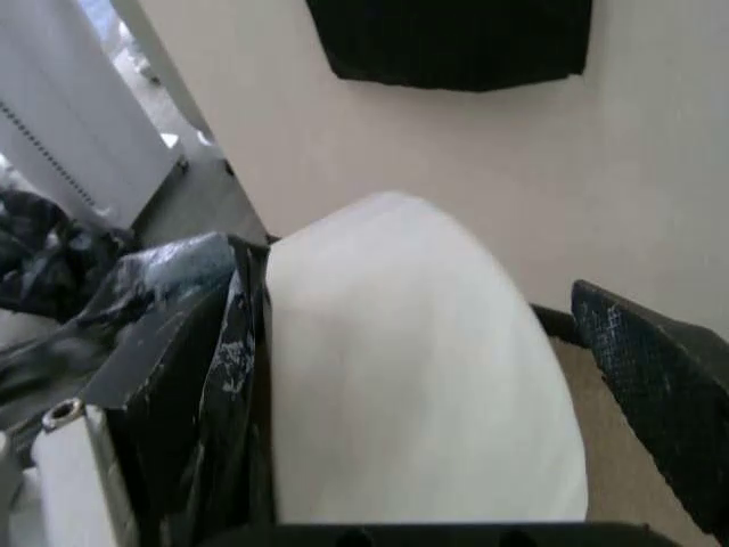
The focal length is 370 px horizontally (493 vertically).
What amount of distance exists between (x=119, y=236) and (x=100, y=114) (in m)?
0.28

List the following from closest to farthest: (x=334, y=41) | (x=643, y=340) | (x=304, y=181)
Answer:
1. (x=643, y=340)
2. (x=334, y=41)
3. (x=304, y=181)

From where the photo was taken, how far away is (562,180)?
460 millimetres

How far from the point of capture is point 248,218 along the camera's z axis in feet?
3.76

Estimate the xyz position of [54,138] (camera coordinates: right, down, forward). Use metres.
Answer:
(-0.870, -0.288, 1.041)

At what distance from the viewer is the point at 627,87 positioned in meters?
0.36

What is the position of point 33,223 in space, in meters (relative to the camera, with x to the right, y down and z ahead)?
(-0.996, -0.114, 1.116)

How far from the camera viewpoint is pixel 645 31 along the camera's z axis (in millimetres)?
325

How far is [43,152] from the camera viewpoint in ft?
3.36

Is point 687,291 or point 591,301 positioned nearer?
point 591,301

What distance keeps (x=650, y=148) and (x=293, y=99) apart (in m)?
0.49

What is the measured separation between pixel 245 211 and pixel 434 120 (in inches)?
32.00

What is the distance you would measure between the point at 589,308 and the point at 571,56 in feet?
0.94

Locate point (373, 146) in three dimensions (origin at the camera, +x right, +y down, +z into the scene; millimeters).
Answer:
(19, -152, 589)

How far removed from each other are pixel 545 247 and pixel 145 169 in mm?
1257

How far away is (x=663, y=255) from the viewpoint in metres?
0.45

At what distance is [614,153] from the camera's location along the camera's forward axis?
0.41 meters

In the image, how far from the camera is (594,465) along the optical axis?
0.54m

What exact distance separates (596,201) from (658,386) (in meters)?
0.44

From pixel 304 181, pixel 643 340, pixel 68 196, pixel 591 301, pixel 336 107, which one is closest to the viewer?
pixel 643 340

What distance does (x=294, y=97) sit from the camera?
60.9 cm

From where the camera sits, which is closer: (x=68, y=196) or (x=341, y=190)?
(x=341, y=190)

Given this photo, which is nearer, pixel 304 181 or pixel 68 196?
pixel 304 181
